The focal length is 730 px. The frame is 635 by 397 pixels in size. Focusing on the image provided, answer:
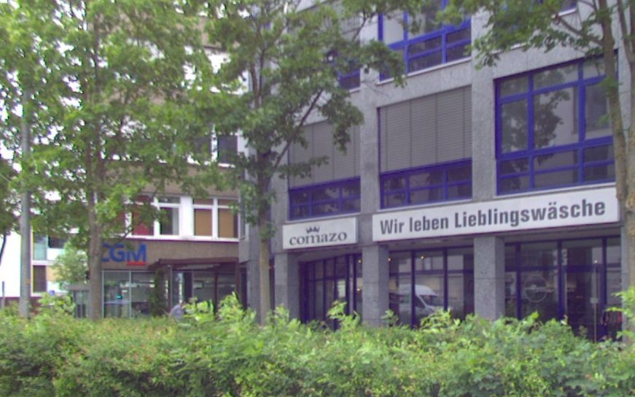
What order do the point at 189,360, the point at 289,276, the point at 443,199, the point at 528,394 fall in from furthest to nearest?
the point at 289,276 → the point at 443,199 → the point at 189,360 → the point at 528,394

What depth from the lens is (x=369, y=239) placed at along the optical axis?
1998 cm

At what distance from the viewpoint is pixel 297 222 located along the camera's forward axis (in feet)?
73.1

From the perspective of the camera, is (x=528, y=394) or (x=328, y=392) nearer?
(x=528, y=394)

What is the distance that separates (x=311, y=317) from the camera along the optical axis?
2835 centimetres

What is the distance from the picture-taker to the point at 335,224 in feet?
68.1

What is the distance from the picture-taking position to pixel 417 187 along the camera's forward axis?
1901cm

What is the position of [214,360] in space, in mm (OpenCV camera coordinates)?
(-1165, 1805, 8315)

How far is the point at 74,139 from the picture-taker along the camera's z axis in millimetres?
26121

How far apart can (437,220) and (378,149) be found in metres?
2.98

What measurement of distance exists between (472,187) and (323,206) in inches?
217

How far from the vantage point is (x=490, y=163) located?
1739cm

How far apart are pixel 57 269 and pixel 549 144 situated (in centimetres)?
4615

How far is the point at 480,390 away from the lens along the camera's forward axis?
552 centimetres

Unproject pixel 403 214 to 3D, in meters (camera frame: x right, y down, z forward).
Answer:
(2.28, 0.39, 18.93)

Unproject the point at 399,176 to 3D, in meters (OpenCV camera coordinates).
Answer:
(2.24, -0.57, 19.62)

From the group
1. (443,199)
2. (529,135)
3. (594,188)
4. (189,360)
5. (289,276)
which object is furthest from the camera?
(289,276)

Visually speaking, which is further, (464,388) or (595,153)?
(595,153)

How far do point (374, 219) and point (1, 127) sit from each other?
18.5 meters

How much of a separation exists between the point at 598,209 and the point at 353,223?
729cm

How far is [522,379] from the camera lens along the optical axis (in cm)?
551

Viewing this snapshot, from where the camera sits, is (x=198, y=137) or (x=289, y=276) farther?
(x=289, y=276)

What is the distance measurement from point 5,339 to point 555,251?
14.2 metres
